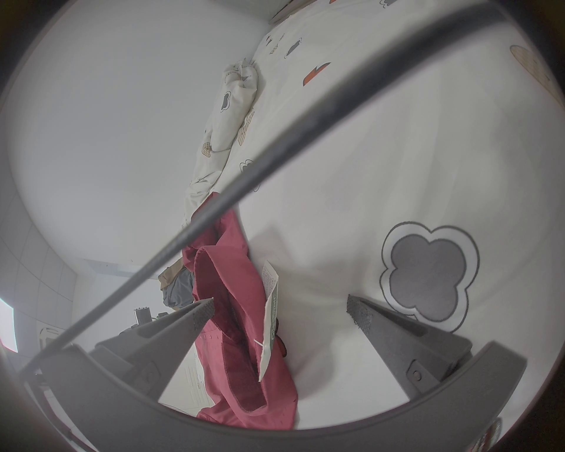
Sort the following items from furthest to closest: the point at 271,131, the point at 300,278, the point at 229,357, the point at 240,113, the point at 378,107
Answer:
the point at 240,113 → the point at 271,131 → the point at 229,357 → the point at 300,278 → the point at 378,107

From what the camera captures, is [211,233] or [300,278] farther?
[211,233]

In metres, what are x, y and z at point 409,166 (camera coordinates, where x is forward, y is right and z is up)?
(0.055, 0.059, 0.028)

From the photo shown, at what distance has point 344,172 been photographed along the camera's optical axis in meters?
0.085

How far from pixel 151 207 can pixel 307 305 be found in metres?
1.589

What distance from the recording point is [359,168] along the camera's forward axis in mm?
77

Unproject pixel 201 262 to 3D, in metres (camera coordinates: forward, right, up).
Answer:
(0.137, -0.079, -0.035)

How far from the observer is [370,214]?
0.233ft

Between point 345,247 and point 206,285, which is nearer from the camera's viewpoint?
point 345,247

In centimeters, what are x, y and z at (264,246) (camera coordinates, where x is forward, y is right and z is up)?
(15.3, -1.7, -2.0)

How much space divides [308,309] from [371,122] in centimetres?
12.6

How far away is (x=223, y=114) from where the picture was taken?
272mm

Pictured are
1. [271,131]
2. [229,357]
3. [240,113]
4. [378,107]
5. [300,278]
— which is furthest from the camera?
[240,113]

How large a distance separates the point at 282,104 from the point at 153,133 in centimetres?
105.2

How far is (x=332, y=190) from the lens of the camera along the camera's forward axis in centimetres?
9.1

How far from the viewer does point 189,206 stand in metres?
0.635

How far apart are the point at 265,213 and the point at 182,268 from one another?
88.2 centimetres

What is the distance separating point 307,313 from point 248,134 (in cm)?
28.1

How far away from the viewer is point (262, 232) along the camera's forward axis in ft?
0.526

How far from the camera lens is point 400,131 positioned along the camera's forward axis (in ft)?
0.187

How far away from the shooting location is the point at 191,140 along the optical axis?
0.811 m

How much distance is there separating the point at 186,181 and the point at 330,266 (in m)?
1.269

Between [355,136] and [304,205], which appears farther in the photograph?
[304,205]
